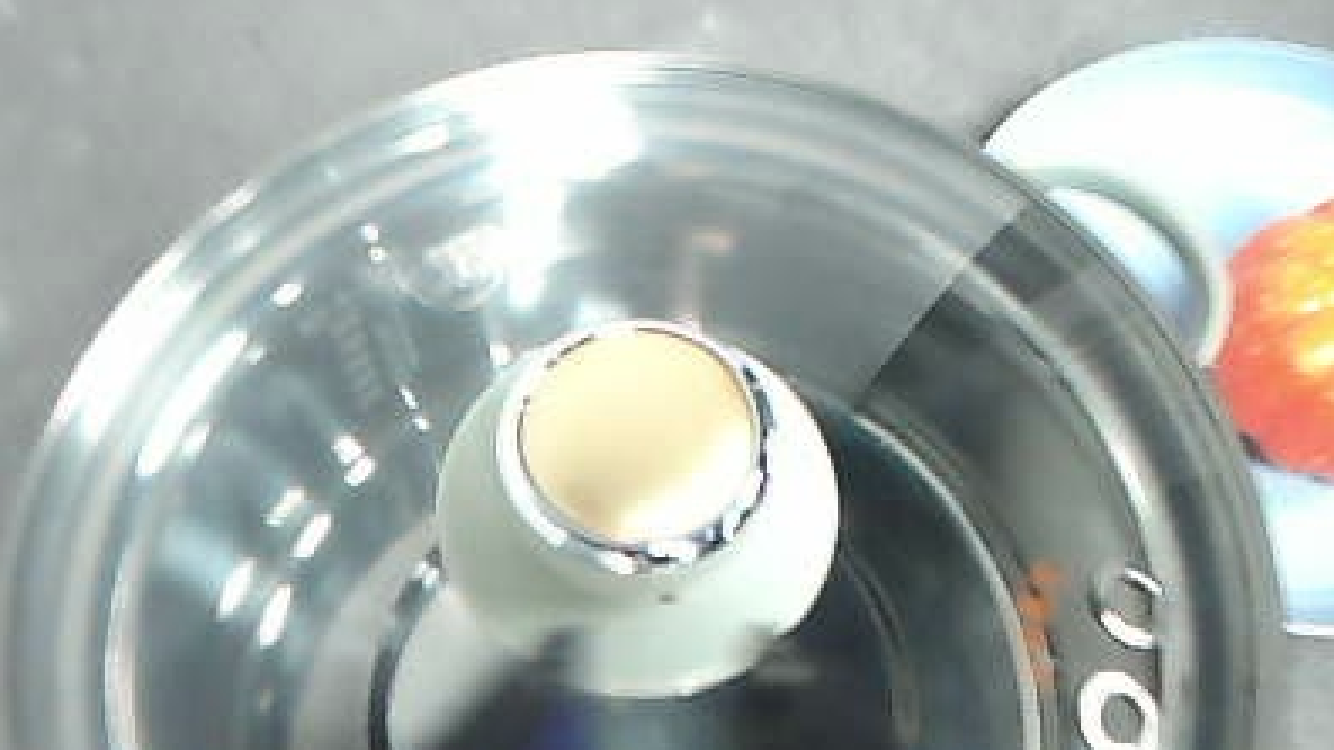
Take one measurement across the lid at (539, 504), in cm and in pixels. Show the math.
True size ≈ 24.1 cm
Endpoints: (22, 513), (1251, 494)
Size in the image = √((1251 − 22)² + (513 − 494)²) = 1229 px
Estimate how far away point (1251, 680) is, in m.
0.286
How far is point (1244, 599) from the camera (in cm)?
29.6
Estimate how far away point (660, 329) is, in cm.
25.4
